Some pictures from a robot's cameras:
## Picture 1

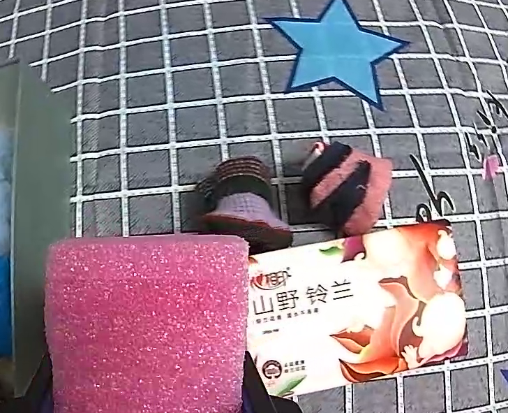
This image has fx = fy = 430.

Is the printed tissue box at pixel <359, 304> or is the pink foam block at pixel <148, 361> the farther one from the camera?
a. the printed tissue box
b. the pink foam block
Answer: a
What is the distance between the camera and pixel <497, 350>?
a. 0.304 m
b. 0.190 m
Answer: a
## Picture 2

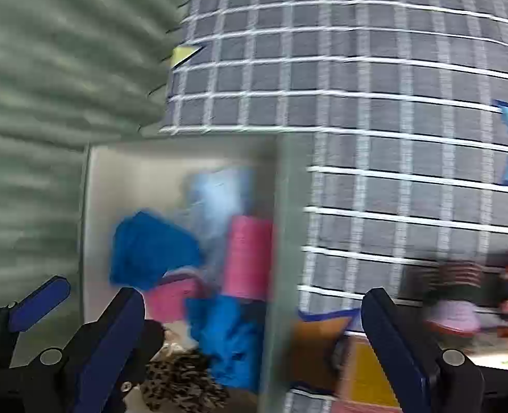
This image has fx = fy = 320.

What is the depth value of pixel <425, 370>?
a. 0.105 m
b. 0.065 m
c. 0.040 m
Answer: b
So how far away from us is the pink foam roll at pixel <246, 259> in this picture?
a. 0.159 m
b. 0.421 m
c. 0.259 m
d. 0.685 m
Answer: c
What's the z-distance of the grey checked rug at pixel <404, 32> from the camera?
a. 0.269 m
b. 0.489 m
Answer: a
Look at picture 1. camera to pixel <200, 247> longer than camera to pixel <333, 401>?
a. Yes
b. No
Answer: b
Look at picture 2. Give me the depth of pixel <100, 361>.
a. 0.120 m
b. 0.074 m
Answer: b
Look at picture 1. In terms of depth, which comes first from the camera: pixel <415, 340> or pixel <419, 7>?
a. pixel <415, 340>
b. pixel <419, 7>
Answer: a
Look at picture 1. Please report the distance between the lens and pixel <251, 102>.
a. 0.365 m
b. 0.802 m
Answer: a
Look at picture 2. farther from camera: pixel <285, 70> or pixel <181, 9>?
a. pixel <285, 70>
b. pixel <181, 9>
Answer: b
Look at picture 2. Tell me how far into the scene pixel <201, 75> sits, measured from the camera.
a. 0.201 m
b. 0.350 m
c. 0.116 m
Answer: b
